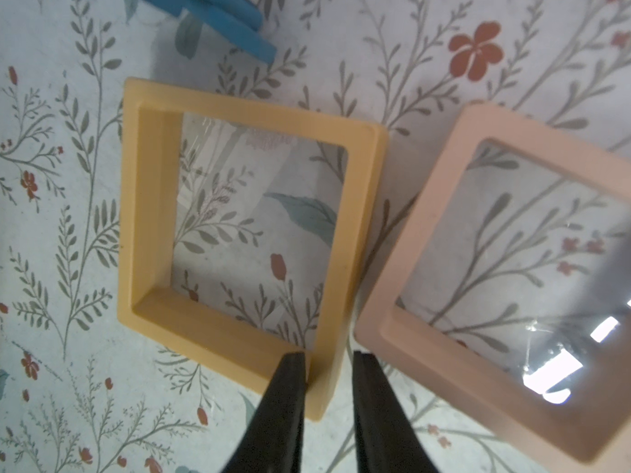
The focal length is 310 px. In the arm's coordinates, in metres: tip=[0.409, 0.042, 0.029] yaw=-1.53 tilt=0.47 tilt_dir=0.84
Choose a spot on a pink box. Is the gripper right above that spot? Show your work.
Pink box: pixel (428, 224)
Where the gripper would land: (331, 370)
Error right in the picture: about 0.027 m
Error up in the picture: about 0.047 m
Picture right, in the arm's axes = (cos(yaw), sin(yaw)) = (cos(-1.53), sin(-1.53)) = (0.041, -0.999)
Picture up, in the arm's axes = (-sin(yaw), cos(yaw)) = (0.999, 0.041)
Move = error right * picture right + error up * picture up = 0.027 * (0.041, -0.999) + 0.047 * (0.999, 0.041) = (0.048, -0.025) m
Target = tip + move = (0.409, 0.042) + (0.048, -0.025) = (0.457, 0.017) m
Distance to move = sqrt(0.048^2 + (-0.025)^2) = 0.054 m
Lined up (within 0.02 m)? 0.054 >= 0.02, so no
